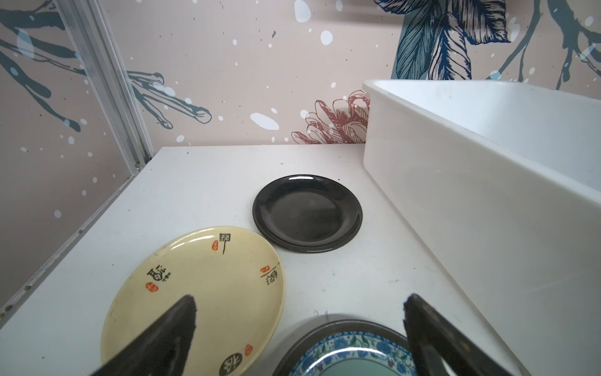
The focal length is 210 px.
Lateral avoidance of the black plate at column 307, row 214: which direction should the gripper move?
left
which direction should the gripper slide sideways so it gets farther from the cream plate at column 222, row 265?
right
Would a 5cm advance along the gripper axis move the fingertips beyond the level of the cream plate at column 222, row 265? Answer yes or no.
No
